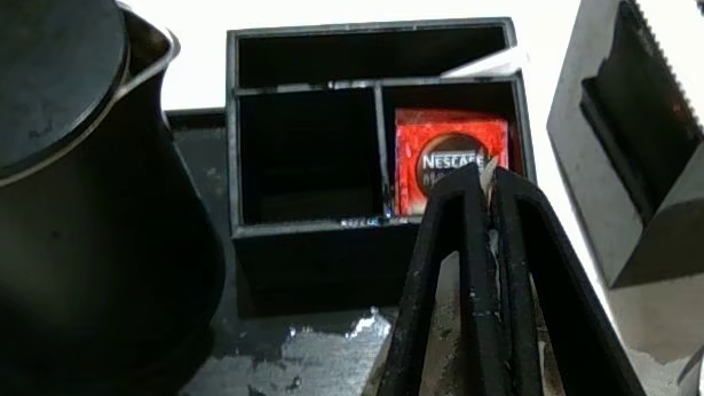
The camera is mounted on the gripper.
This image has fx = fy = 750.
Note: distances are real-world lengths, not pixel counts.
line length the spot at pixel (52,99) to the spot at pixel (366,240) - 17 centimetres.
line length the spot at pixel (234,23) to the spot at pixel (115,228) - 27 centimetres.
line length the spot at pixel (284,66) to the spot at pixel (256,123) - 4 centimetres.
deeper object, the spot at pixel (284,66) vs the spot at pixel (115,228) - The spot at pixel (284,66).
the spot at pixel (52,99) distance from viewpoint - 28 centimetres.
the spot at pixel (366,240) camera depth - 39 centimetres.
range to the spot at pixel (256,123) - 43 centimetres.
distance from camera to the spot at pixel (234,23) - 55 centimetres.
